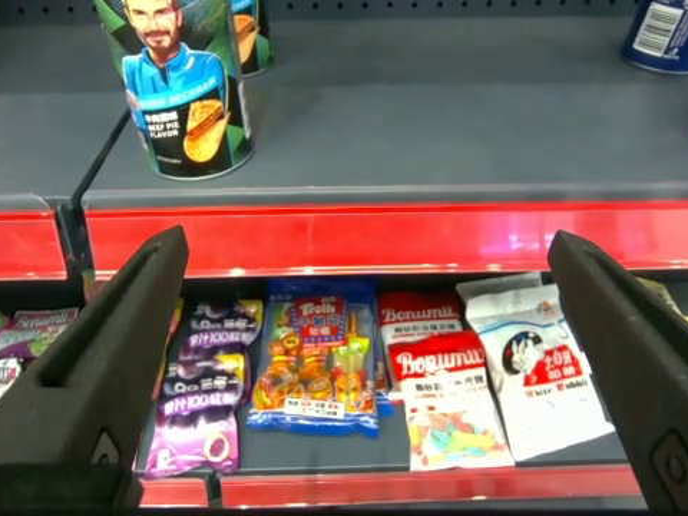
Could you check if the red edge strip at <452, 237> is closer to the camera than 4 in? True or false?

false

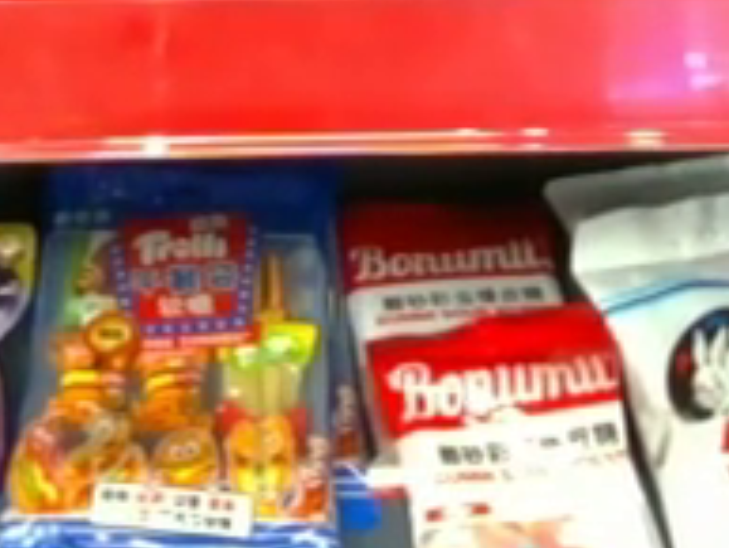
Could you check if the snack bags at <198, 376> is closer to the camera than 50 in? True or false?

true

